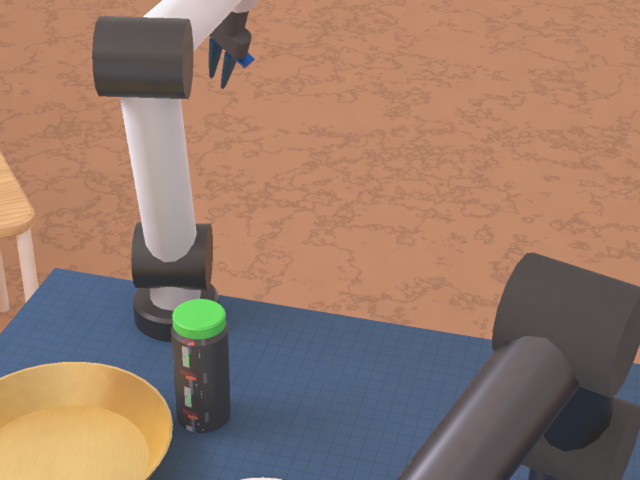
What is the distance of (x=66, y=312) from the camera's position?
1.44 m

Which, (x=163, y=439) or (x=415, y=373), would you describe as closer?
(x=163, y=439)

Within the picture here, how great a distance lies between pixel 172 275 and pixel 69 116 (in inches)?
90.82

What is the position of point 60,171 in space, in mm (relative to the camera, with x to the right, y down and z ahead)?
(-740, -195, 3232)

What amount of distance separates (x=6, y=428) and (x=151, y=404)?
163 mm

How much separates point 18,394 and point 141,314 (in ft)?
0.62

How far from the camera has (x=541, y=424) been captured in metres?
0.82

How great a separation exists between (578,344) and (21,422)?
2.271 feet

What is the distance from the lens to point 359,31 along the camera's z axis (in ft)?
13.70

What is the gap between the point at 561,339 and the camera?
0.82 metres

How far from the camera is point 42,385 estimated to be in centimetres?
127.4

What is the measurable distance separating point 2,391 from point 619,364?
71.7 cm

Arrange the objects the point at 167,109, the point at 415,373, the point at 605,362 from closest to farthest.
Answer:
the point at 605,362 < the point at 167,109 < the point at 415,373

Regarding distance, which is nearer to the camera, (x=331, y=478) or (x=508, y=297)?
(x=508, y=297)

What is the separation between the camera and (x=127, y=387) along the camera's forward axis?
1.27 metres

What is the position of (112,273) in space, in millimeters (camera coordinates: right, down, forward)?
(-512, 83, 2798)

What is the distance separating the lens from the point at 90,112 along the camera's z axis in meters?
3.56

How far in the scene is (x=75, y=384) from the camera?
1281mm

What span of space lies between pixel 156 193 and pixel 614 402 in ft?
1.81

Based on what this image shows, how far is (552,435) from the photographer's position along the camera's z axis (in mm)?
940

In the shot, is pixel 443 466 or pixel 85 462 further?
pixel 85 462

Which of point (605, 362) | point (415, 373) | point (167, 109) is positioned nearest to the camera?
point (605, 362)

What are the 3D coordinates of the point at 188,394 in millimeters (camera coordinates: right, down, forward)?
(-141, 166, 1219)
